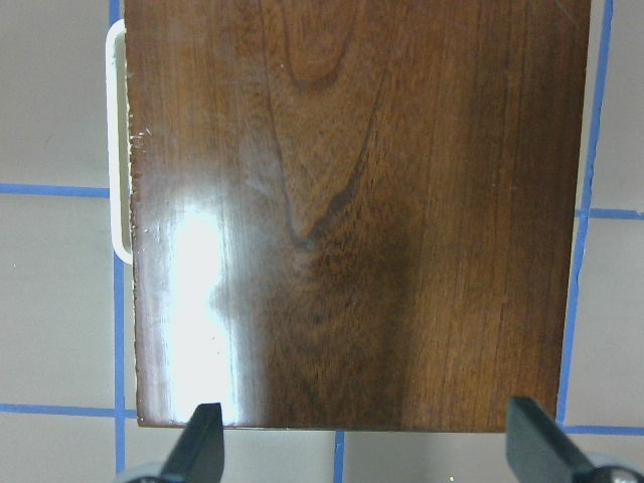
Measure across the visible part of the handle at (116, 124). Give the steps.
Actual size ≈ 16.2 cm
Edge pixels: (114, 23), (121, 260)
Size in pixels = √((121 - 114)² + (260 - 23)²) = 237 px
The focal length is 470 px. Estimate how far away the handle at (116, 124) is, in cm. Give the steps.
Depth = focal length · actual size / size in pixels = 470 · 16.2 / 237 = 32.1 cm
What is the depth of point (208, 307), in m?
0.283
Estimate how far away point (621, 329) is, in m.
0.512
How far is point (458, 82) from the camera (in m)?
0.268
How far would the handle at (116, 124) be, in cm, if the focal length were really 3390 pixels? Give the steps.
Depth = focal length · actual size / size in pixels = 3390 · 16.2 / 237 = 231.7 cm
